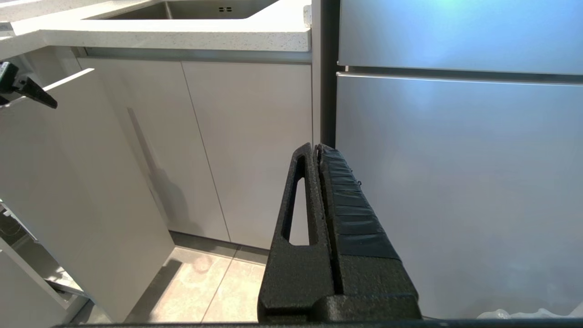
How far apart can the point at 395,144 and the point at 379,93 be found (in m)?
0.100

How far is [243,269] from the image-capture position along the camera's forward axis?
100.8 cm

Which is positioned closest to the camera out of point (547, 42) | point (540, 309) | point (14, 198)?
point (547, 42)

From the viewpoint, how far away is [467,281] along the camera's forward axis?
2.223 feet

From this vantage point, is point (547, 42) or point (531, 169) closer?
point (547, 42)

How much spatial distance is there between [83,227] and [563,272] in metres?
1.049

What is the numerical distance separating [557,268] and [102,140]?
1046 millimetres

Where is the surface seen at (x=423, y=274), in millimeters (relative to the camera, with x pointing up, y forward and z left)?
(-263, 707, -315)

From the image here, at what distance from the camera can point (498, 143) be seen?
468 mm

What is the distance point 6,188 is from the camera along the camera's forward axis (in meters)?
0.533

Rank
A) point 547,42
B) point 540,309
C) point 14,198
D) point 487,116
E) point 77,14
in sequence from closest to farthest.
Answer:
point 547,42, point 487,116, point 14,198, point 540,309, point 77,14

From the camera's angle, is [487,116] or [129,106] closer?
[487,116]

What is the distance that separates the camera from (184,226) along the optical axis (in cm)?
103.7

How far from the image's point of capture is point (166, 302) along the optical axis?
0.947 meters

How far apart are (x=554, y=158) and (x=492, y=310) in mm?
457

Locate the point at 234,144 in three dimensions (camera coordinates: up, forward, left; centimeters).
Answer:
(5.3, 73.9, 15.0)

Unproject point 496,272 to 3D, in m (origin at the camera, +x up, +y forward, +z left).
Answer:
(-0.233, 0.633, -0.442)

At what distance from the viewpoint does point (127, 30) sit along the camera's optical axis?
25.01 inches

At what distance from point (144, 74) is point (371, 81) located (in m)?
0.536

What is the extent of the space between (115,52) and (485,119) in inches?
30.70

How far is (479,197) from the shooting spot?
1.760 ft

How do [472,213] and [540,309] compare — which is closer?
[472,213]

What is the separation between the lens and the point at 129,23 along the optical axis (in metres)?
0.686
